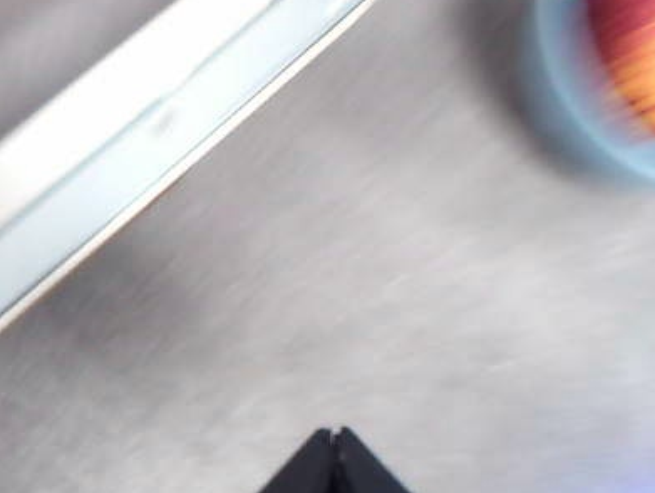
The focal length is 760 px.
[request] Kindly provide the distance between the point at x=273, y=66 and the table at x=421, y=317. A rough figure will do.
[reply] 11 centimeters
[request] Kindly provide the distance between the oven at x=87, y=217 and the blue bowl at x=572, y=98. A rough figure will do.
[reply] 18 centimeters
[request] Kindly provide the distance between the point at x=17, y=238 and the point at x=409, y=267. A rough figure will do.
[reply] 15 centimeters
[request] Kindly provide the distance between the point at x=213, y=418 and the point at x=56, y=198. A rough figure will do.
[reply] 9 centimeters
